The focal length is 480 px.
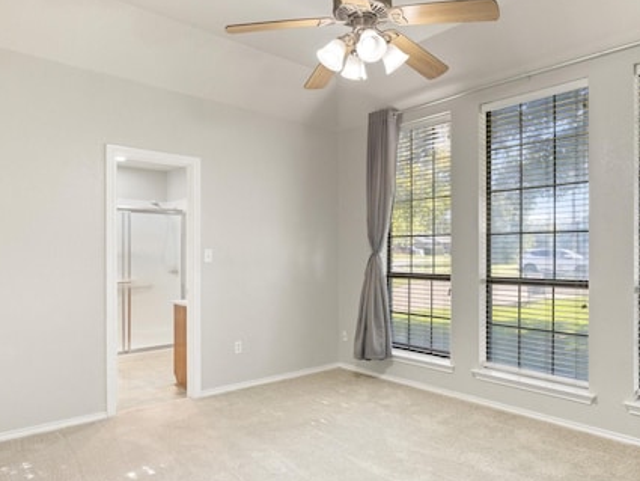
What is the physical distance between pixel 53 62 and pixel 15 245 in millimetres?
1345

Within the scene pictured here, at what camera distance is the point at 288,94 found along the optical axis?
4785 millimetres

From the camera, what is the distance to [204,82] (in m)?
4.34

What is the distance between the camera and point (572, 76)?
3.33m

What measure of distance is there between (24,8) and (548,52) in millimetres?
3560

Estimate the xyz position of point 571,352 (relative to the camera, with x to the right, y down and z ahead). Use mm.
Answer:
(1891, 837, 3385)

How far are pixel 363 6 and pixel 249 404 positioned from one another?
3.22 m

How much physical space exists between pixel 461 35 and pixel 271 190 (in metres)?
2.31

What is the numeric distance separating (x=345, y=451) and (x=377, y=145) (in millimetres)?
2900

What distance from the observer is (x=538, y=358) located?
3.61 meters

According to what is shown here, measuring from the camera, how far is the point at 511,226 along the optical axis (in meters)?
3.82

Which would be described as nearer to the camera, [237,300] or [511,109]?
[511,109]

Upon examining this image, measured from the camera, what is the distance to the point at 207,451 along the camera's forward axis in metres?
3.16

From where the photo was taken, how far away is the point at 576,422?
3.24 metres

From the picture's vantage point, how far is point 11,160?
359 cm

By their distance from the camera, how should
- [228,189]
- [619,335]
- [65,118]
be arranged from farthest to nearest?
[228,189], [65,118], [619,335]

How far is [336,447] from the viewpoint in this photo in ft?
10.3

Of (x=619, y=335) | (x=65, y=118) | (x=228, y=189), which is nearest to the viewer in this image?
(x=619, y=335)

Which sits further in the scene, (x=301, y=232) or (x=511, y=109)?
(x=301, y=232)

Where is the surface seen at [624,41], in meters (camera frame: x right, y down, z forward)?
(2.01, -1.31, 2.99)

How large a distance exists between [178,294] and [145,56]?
3.69 meters

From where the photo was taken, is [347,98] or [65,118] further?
[347,98]

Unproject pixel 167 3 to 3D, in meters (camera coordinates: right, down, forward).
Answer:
(-1.05, -1.66, 3.56)
